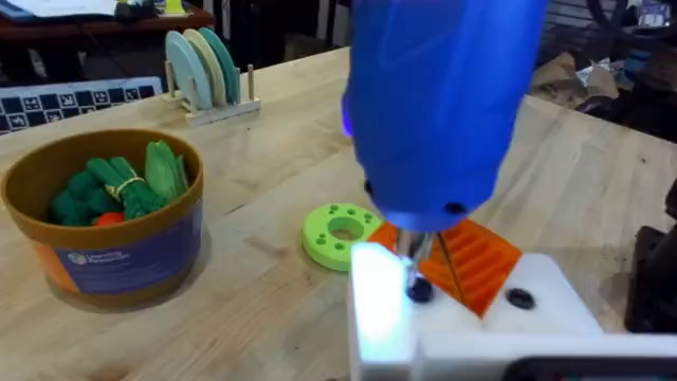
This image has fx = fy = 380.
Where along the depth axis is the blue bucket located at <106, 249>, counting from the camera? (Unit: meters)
0.262 meters

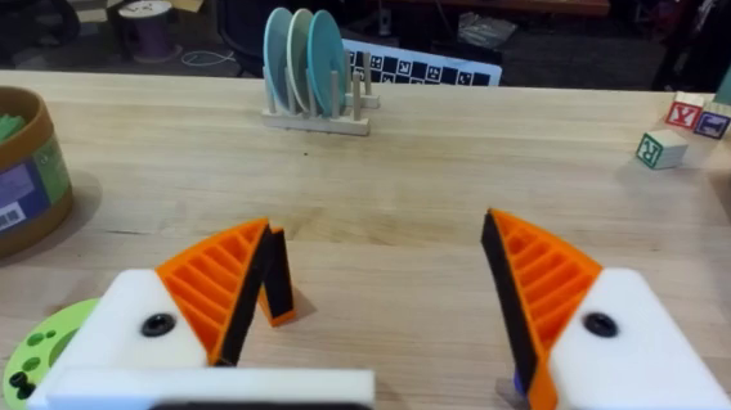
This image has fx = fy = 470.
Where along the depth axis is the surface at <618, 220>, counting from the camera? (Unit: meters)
0.428 meters

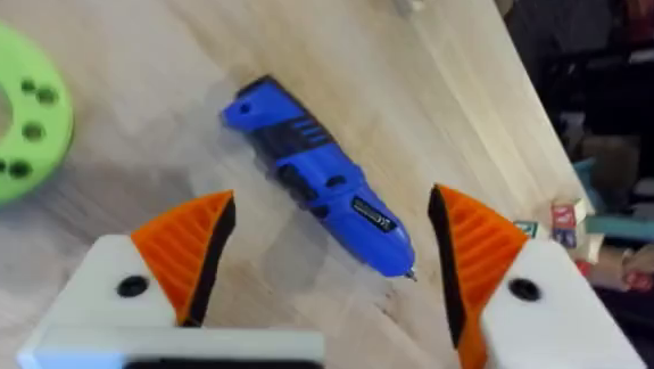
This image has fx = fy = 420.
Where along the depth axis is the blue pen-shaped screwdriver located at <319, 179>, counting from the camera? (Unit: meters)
0.290 meters

